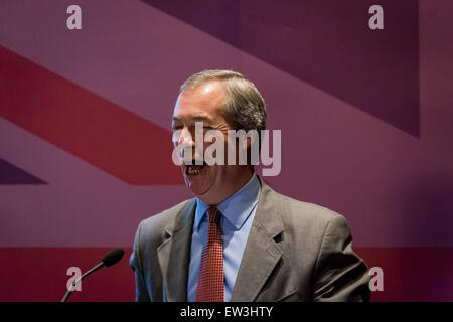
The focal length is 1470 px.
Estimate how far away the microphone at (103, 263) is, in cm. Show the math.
Opposite edges: (61, 300), (124, 250)
Physical span across the view ≈ 15.8 cm
Span in pixels = √((124 - 61)² + (300 - 250)²) = 80 px
Depth = focal length · physical span / span in pixels = 1470 · 15.8 / 80 = 290.3 cm
